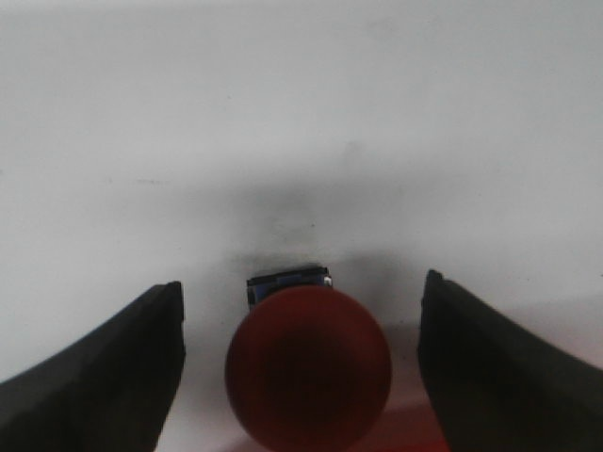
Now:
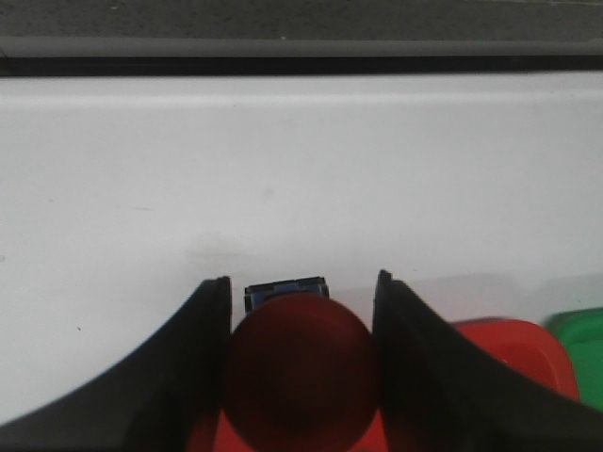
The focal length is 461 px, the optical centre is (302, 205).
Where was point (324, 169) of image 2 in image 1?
[441, 104]
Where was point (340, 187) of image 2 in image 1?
[467, 135]
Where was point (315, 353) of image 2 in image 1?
moved
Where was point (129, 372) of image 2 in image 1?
on the gripper
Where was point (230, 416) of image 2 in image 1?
on the gripper
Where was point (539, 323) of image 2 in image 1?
out of view
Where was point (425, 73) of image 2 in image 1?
out of view
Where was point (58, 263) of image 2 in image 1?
[23, 265]
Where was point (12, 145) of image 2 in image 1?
out of view
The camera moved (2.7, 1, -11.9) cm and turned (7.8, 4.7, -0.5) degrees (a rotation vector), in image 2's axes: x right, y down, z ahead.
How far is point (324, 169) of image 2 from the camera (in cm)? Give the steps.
Same point in image 1: (441, 104)
Lens distortion: small
Without the rotation = (441, 104) rotated by (-7.8, -4.7, 0.5) degrees = (399, 171)
Disparity in x = 399 - 324 = 75 px
Pixels from centre = 399 - 302 = 97 px
Depth = (focal length * move right - pixels from centre * move ahead) / disparity = (461 * 2.7 - 97 * (-11.9)) / 75 = (1244.7 - (-1154.3)) / 75 = 2399 / 75 = 32.0 cm
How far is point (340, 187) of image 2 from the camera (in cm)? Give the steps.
Same point in image 1: (467, 135)
Lens distortion: small
Without the rotation = (467, 135) rotated by (-7.8, -4.7, 0.5) degrees = (424, 200)
Disparity in x = 424 - 340 = 84 px
Pixels from centre = 424 - 302 = 122 px
Depth = (focal length * move right - pixels from centre * move ahead) / disparity = (461 * 2.7 - 122 * (-11.9)) / 84 = (1244.7 - (-1451.8)) / 84 = 2696.5 / 84 = 32.1 cm
